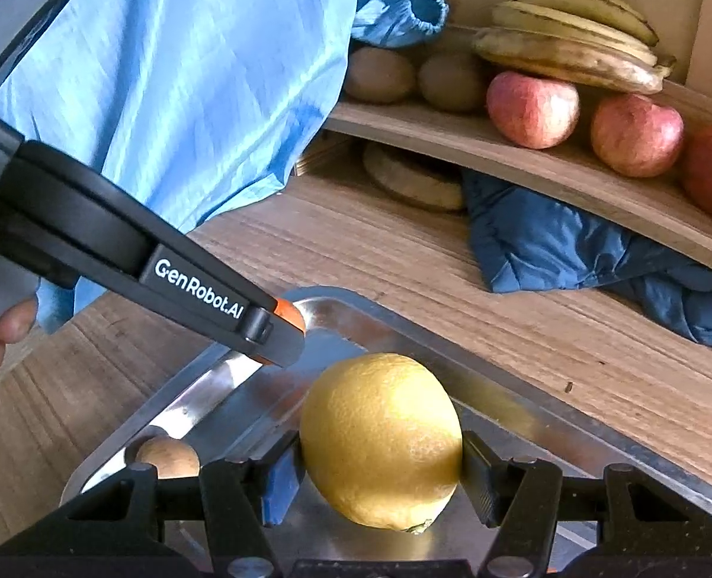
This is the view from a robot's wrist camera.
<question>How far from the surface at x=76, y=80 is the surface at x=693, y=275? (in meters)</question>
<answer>0.422 m.</answer>
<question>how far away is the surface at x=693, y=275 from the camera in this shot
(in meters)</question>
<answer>0.219 m.</answer>
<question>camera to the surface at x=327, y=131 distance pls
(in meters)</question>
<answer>0.380 m.</answer>
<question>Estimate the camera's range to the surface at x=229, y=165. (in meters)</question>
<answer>0.302 m.</answer>
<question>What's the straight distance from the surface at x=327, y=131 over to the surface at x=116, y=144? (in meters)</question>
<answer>0.194 m.</answer>
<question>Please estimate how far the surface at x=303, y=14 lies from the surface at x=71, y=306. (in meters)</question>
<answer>0.309 m.</answer>
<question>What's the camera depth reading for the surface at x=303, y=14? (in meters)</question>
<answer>0.289 m.</answer>
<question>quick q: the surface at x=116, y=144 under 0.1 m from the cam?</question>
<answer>No.</answer>
